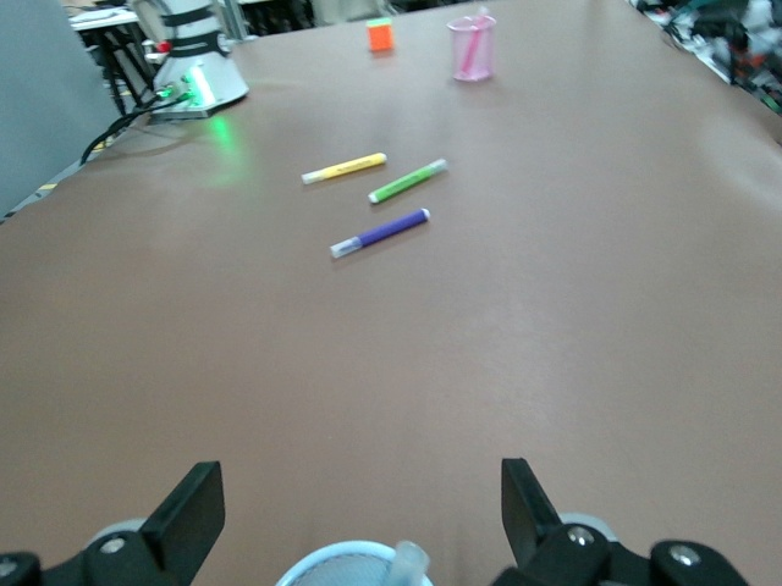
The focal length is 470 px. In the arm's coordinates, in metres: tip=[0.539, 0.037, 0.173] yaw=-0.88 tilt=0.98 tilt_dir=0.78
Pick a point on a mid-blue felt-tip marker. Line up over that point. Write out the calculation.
Mid-blue felt-tip marker: at (408, 560)
Going straight down, the gripper lands at: (396, 559)
Gap right in the picture ≈ 0.007 m
Gap up in the picture ≈ -0.002 m
Picture right, in the arm's axes = (cos(yaw), sin(yaw)) = (cos(-0.88), sin(-0.88)) = (0.637, -0.771)
Picture up, in the arm's axes = (-sin(yaw), cos(yaw)) = (0.771, 0.637)
Move = gap right × picture right + gap up × picture up = 0.007 × (0.637, -0.771) + (-0.002) × (0.771, 0.637) = (0.003, -0.007) m
Goal = tip + move = (0.539, 0.037) + (0.003, -0.007) = (0.542, 0.030) m
Length of the move = √(0.003² + (-0.007)²) = 0.008 m
Lined up before moving (within 0.02 m)? 0.008 < 0.02, so yes
